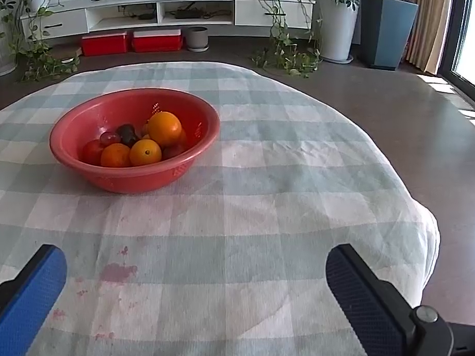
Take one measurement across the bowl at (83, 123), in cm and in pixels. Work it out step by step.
True size: about 17.8 cm
Edges: (53, 152), (219, 129)
Size in the image = sqrt((219 - 53)^2 + (152 - 129)^2) = 168 px
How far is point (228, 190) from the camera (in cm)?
34.3
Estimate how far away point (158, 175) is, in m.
0.313
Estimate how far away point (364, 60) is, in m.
2.075
